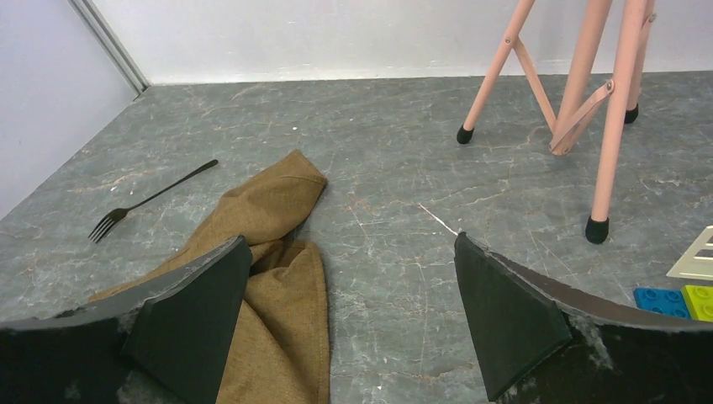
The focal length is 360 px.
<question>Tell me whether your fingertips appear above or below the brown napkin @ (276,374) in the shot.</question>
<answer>above</answer>
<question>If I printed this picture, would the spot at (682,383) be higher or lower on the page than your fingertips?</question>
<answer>lower</answer>
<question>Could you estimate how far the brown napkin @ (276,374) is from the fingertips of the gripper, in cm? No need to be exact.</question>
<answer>23</answer>
